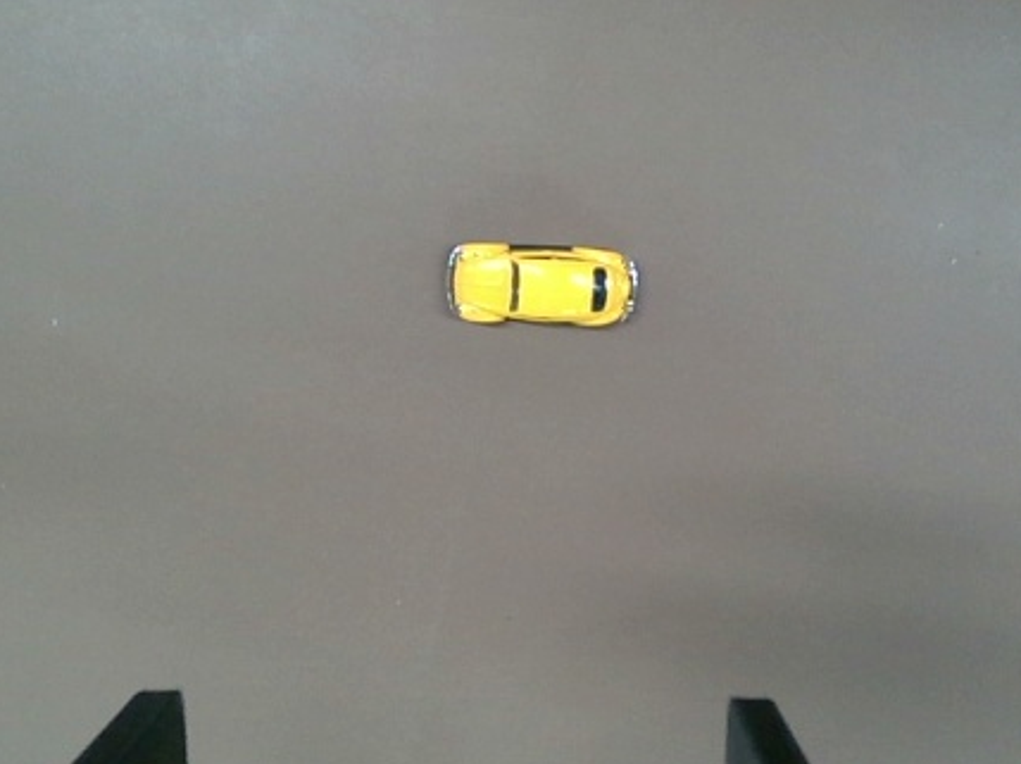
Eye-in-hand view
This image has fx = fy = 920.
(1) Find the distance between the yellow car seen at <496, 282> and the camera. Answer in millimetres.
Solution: The depth is 535 mm.
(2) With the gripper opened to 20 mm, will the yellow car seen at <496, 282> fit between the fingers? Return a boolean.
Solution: false
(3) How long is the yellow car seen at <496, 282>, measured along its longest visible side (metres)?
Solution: Estimated 0.111 m.
